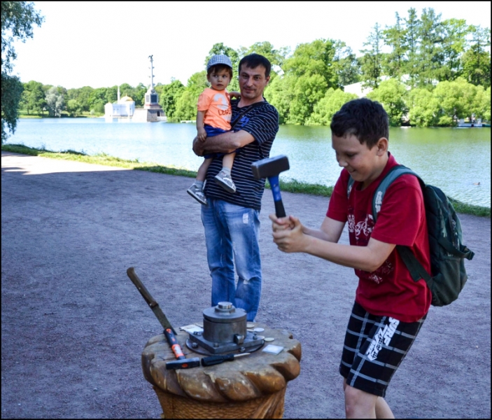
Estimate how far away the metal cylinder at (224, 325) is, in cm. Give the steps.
Edge pixels: (203, 322), (246, 322)
True size ≈ 17.9 cm
Apparent size = 246 - 203 = 43 px
Focal length ≈ 570 px
Distance = focal length * true size / apparent size = 570 * 17.9 / 43 = 237.3 cm
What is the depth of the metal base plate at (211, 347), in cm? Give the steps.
Edge pixels: (186, 343), (264, 342)
True size ≈ 32.8 cm
Apparent size = sqrt((264 - 186)^2 + (343 - 342)^2) = 78 px
Distance = focal length * true size / apparent size = 570 * 32.8 / 78 = 239.7 cm
